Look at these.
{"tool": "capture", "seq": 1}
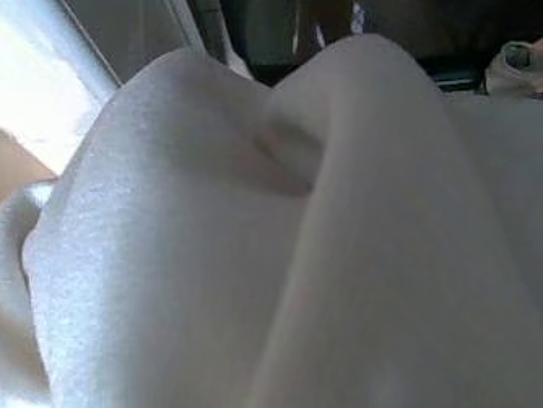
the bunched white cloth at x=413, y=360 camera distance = 7.0 cm
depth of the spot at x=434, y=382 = 6.9 cm
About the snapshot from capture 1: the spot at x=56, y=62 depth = 31.6 cm
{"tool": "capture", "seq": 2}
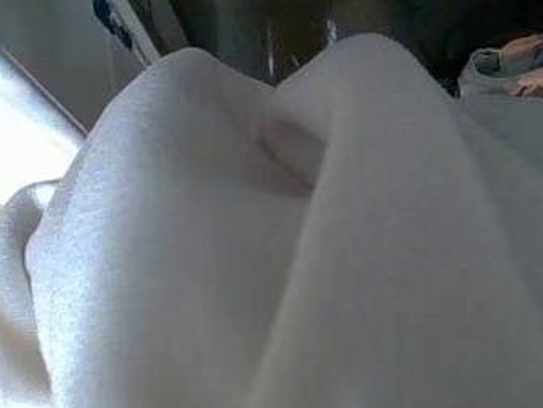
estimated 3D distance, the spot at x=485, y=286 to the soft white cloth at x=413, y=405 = 1.6 cm
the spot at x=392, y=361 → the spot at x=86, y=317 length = 3.6 cm
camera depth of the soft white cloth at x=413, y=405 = 7.4 cm
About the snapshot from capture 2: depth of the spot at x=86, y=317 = 7.5 cm
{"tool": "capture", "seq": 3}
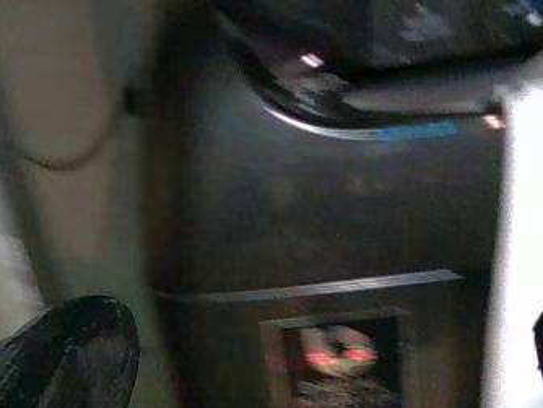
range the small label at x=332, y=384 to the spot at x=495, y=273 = 6.7 cm
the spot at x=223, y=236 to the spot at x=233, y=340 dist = 3.6 cm
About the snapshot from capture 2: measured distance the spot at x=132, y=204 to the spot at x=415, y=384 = 3.9 cm
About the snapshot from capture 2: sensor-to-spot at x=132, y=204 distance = 7.8 cm
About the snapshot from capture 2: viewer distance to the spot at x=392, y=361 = 7.6 cm
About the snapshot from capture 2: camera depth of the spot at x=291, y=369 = 7.8 cm
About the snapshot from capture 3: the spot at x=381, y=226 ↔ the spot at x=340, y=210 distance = 1.4 cm
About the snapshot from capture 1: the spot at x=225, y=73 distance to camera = 9.4 cm
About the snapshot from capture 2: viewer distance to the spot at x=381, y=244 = 8.1 cm
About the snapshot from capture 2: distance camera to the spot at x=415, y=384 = 7.5 cm
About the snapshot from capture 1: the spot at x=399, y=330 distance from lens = 7.1 cm
